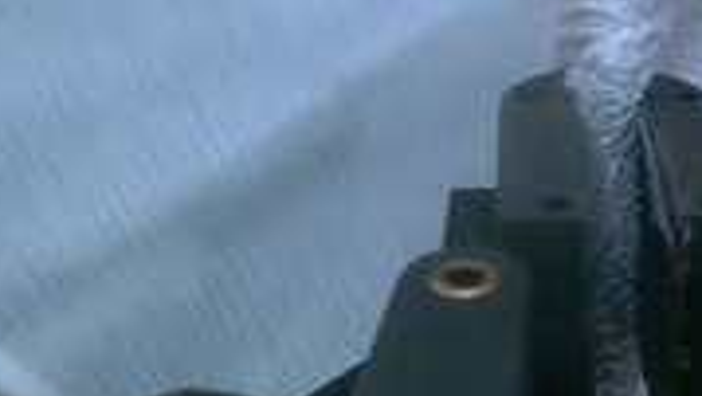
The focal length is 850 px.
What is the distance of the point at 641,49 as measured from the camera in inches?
4.42

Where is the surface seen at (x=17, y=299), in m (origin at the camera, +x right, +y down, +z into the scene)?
(-0.076, 0.023, 0.223)

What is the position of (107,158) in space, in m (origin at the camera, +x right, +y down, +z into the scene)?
(-0.065, -0.012, 0.253)

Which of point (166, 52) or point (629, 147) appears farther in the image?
point (166, 52)

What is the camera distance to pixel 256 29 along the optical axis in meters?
0.30

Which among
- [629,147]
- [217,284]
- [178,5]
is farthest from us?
[178,5]

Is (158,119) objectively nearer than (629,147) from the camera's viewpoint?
No

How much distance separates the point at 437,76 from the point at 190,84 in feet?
0.27

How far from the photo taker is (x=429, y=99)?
11.35 inches

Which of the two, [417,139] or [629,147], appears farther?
[417,139]

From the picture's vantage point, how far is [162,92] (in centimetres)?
27.2

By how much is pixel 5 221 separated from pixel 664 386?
0.19 meters

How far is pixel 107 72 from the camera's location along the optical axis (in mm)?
274

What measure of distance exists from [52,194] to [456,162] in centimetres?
11.4

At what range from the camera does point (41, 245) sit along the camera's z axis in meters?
0.23

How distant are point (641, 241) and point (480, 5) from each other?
0.25m

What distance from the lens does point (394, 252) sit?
0.25 meters

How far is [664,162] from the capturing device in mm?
84

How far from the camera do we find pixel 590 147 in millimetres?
102

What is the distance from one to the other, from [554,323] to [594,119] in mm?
36

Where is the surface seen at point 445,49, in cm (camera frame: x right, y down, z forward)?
(3.4, -5.4, 30.7)

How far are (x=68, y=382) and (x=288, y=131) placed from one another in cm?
9.4

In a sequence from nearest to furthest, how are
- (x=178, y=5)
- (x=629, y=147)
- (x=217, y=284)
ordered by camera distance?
1. (x=629, y=147)
2. (x=217, y=284)
3. (x=178, y=5)
